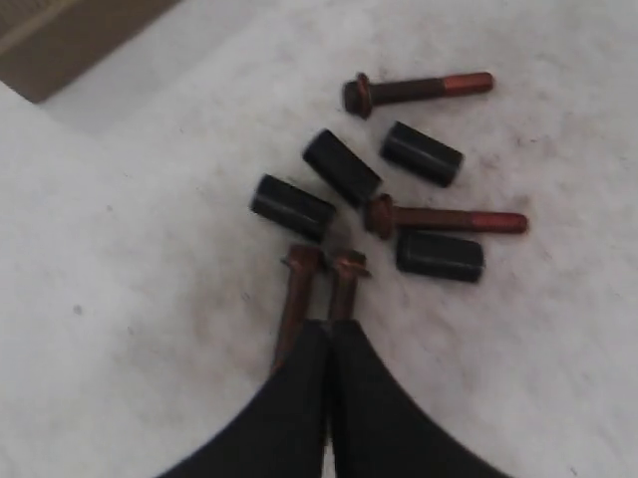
Query: how far away is the spot at pixel (601, 15) from the spot at pixel (278, 419)
(Unit: cm)
Result: About 27.7 centimetres
Query: Check the photo: how much farther is the spot at pixel (601, 15) than the spot at pixel (345, 235)? (Unit: cm)
Result: About 4.0 centimetres
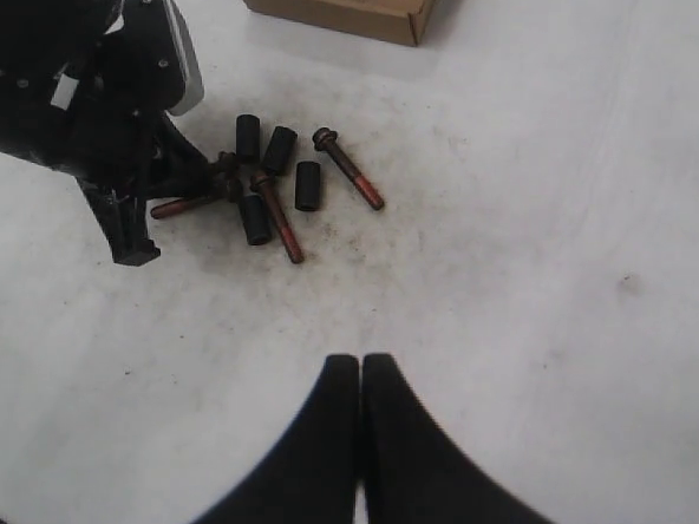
Query: how far away is the spot at pixel (641, 449) from the spot at pixel (358, 355)
(Unit: cm)
Result: About 17.8 centimetres
Query: Check the photo: how much farther is the spot at pixel (118, 58) than the spot at pixel (341, 372)? (Unit: cm)
Result: About 19.7 centimetres
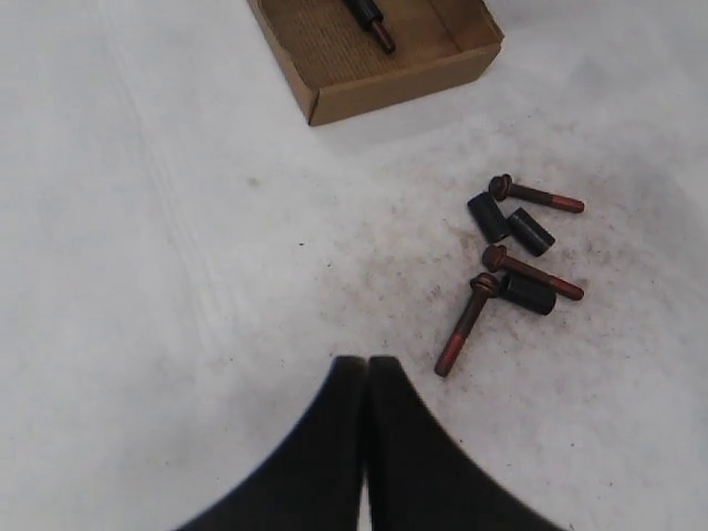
Query: how far away is the spot at pixel (129, 386) from the spot at pixel (18, 35)
(Unit: cm)
Result: About 24.6 centimetres
Query: Check the photo: how much farther is the spot at pixel (596, 352) than the spot at pixel (129, 386)? (Unit: cm)
Result: About 7.2 centimetres
